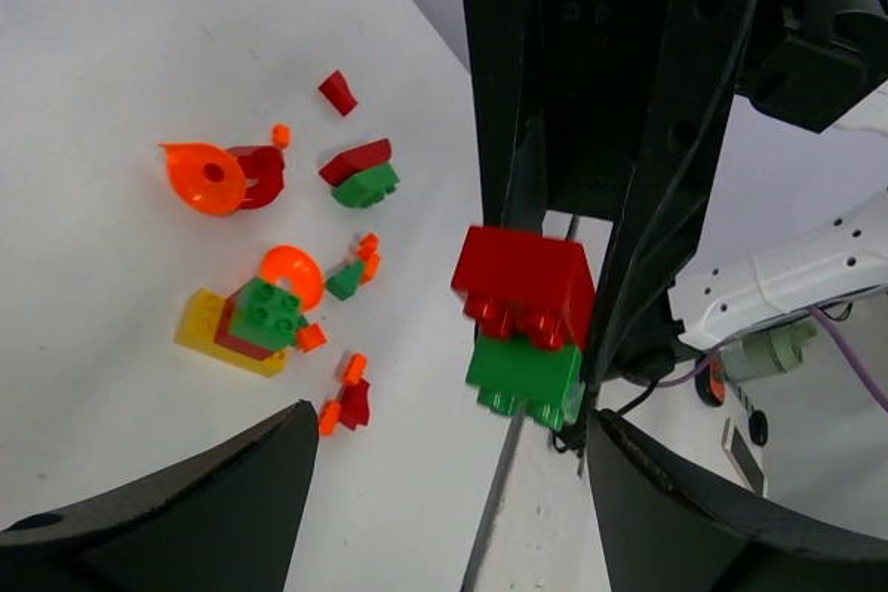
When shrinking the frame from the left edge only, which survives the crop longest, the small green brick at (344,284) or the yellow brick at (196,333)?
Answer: the small green brick
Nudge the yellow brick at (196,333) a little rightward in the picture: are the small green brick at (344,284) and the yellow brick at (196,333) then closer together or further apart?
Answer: closer together
